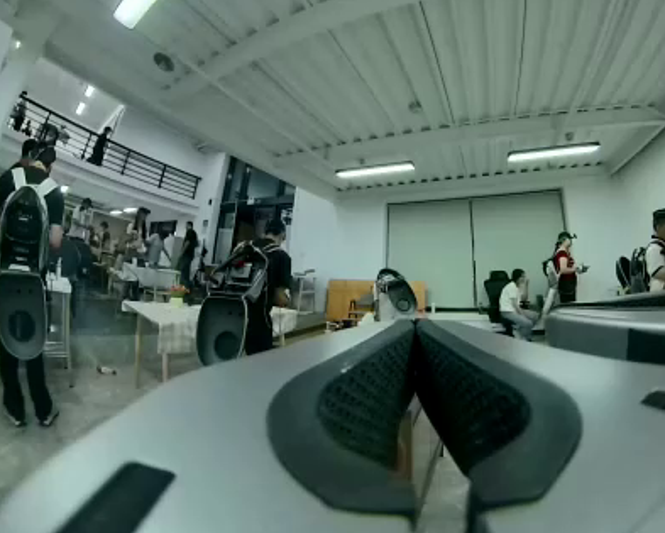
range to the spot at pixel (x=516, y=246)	4.2m
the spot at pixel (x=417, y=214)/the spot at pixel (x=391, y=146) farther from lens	the spot at pixel (x=417, y=214)
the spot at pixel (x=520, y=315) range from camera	3.4m
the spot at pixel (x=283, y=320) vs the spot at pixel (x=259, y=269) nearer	the spot at pixel (x=259, y=269)
